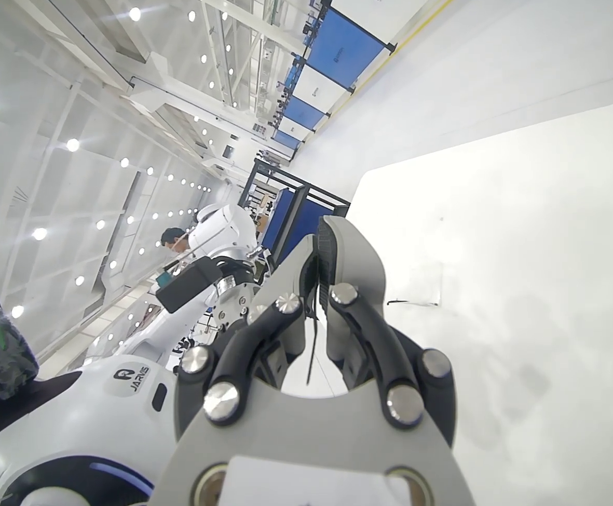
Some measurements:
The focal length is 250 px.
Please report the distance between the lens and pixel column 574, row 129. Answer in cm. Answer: roughly 31cm
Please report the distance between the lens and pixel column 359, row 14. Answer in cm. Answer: roughly 294cm
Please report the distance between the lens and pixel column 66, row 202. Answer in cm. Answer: roughly 363cm
